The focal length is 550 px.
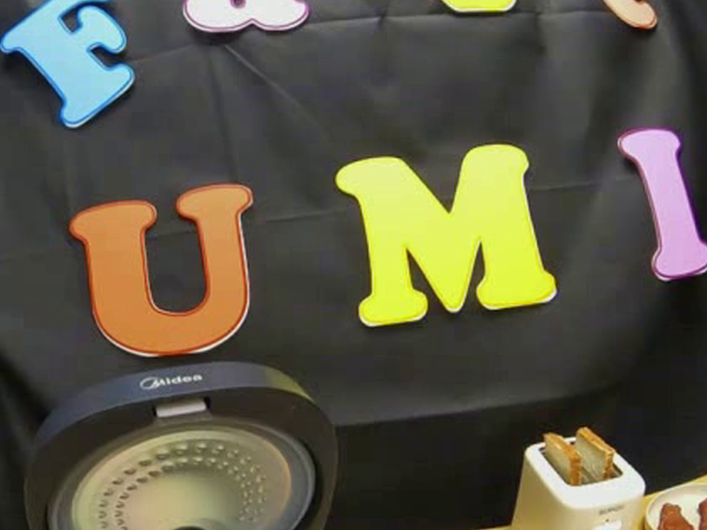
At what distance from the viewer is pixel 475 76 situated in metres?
0.915

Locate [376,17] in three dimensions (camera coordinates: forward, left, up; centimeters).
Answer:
(91.9, -9.3, 50.7)

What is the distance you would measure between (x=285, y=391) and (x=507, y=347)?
644mm

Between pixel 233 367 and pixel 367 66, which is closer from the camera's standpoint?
pixel 233 367

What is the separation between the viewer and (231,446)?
331 mm

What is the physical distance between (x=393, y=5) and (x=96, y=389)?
3.049 feet

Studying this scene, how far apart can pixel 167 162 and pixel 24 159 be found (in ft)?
0.953

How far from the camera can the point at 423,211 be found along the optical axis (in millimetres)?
887

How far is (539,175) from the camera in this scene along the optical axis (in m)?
0.909

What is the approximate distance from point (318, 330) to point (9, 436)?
0.635m

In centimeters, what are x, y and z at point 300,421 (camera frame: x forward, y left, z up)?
(33.4, 3.0, -11.2)

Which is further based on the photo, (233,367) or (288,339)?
(288,339)

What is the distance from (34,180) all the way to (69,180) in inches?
2.93

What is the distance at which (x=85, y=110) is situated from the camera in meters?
0.890

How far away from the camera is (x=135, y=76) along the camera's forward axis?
901 millimetres

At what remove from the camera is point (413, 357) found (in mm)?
863

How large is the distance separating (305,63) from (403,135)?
0.719ft

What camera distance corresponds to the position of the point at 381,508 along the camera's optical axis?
811 millimetres

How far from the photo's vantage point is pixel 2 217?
841 millimetres

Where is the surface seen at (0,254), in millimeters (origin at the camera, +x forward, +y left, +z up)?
(832, 637, 32)
